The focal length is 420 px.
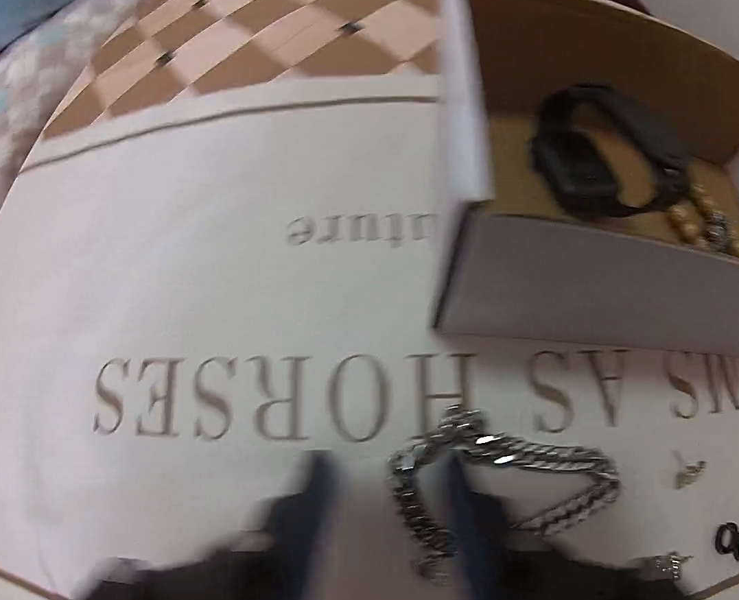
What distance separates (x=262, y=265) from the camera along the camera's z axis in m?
0.154

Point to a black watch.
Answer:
(601,154)

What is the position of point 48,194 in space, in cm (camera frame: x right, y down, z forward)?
(-18.0, -6.6, 18.2)

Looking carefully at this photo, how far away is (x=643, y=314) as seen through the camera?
0.107m

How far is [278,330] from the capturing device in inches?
5.63

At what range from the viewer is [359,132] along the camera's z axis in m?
0.179

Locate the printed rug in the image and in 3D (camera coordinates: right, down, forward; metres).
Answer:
(217, 298), at (-0.056, -0.001, 0.149)

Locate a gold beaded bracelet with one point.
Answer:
(700, 223)

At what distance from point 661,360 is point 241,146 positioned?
199mm

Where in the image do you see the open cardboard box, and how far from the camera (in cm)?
[622, 291], 9.6 cm

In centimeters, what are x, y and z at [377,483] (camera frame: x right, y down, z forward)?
(0.2, 5.6, 12.2)

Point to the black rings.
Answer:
(736, 542)

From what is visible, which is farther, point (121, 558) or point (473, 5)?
point (473, 5)

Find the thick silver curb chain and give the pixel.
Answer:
(525, 470)

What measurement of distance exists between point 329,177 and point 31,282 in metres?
0.156

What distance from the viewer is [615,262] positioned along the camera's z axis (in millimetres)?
83

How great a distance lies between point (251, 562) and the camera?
0.221 feet

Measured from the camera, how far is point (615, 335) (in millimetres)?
126

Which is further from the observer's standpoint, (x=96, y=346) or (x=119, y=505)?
(x=96, y=346)

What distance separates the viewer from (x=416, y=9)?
0.226 m

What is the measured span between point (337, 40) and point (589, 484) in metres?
0.250

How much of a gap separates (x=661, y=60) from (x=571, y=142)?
0.064 m
